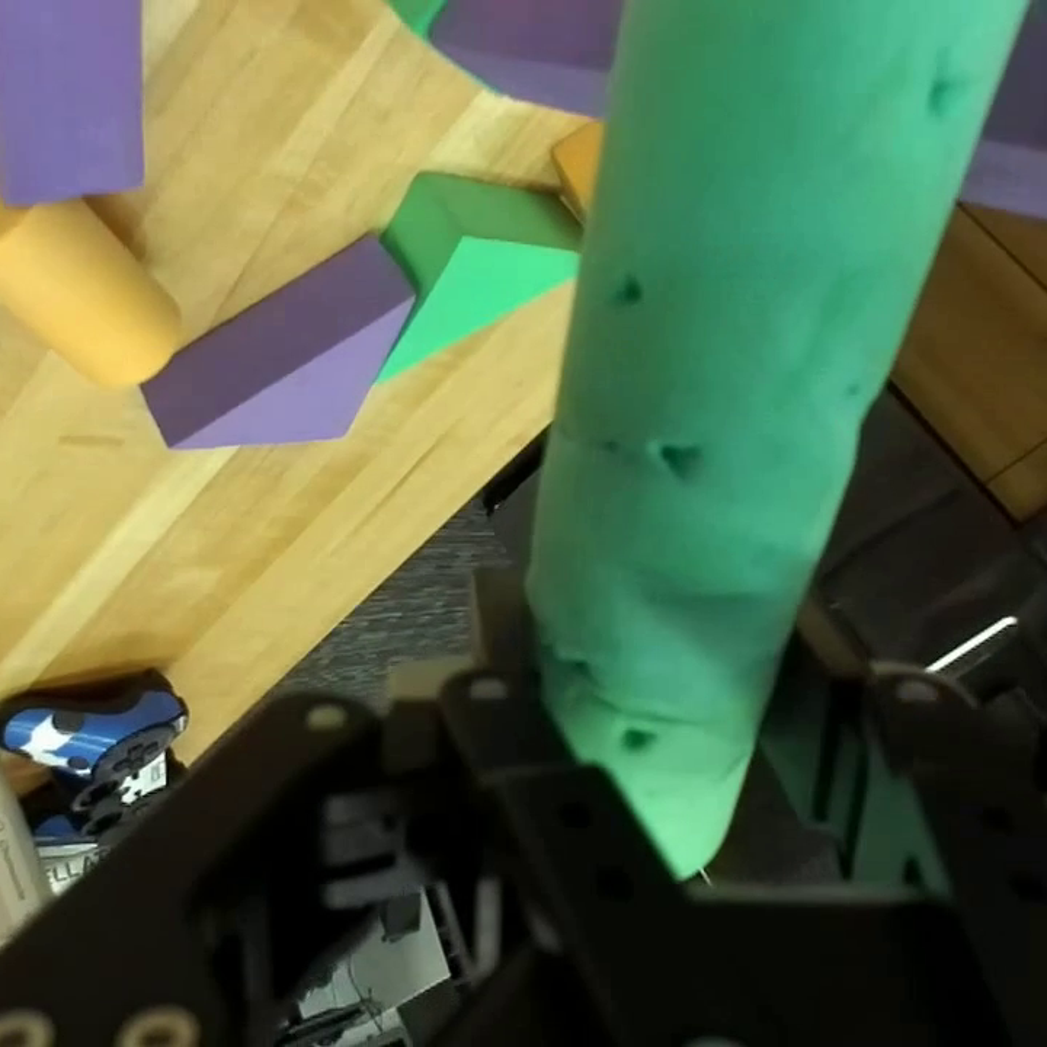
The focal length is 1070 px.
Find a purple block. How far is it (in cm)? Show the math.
Pixel: (263, 383)
Edge pixels: (172, 447), (415, 297)
Size in pixels = √((415 - 172)² + (447 - 297)²) = 286 px
Physical size ≈ 10.1 cm
Distance from the camera = focal length · physical size / size in pixels = 1070 · 10.1 / 286 = 37.8 cm
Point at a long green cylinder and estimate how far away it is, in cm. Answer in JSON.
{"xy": [793, 106], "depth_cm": 9.6}
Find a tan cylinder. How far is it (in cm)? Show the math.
Pixel: (44, 252)
Edge pixels: (13, 313), (95, 217)
Size in pixels = √((95 - 13)² + (313 - 217)²) = 126 px
Physical size ≈ 3.6 cm
Distance from the camera = focal length · physical size / size in pixels = 1070 · 3.6 / 126 = 30.6 cm
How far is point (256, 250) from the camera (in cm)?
36.8
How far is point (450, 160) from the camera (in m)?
0.378
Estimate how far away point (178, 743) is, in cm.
64.5
